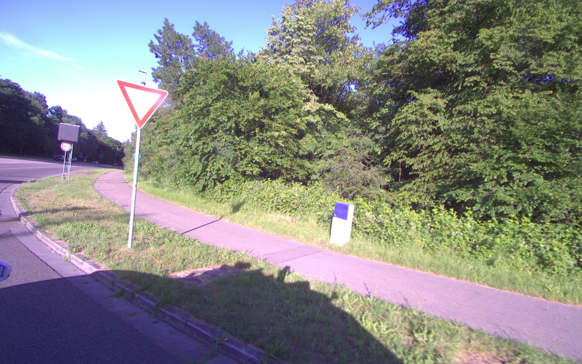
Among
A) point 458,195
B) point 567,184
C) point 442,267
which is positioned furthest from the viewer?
point 458,195

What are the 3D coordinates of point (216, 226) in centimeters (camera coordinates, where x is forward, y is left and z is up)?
(894, 228, -104)

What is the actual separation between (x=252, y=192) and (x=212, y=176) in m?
2.76

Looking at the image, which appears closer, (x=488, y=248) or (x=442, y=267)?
(x=442, y=267)

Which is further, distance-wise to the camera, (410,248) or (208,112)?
(208,112)

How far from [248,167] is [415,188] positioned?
8.26m

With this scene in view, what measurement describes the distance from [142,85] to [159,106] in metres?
0.42

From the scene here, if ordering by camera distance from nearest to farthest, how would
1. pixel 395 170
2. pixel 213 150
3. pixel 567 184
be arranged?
pixel 567 184 < pixel 213 150 < pixel 395 170

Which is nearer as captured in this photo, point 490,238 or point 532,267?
point 532,267

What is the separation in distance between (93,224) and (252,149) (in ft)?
28.3

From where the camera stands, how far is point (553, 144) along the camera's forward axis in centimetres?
894

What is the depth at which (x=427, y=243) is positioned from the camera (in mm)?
7868

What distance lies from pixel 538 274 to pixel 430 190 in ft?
19.1

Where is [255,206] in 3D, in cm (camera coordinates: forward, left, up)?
(1170, 142, -62)

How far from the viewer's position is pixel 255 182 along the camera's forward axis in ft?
46.5

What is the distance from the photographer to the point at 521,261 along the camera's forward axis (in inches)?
266

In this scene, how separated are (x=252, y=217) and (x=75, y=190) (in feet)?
30.9

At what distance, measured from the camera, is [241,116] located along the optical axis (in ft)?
45.0

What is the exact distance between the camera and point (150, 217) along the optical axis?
9329 mm

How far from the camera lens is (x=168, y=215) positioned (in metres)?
10.1

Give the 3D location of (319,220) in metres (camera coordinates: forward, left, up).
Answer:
(9.71, -0.87, -0.95)

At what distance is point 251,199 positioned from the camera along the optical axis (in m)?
12.4

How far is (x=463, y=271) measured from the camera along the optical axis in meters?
6.18
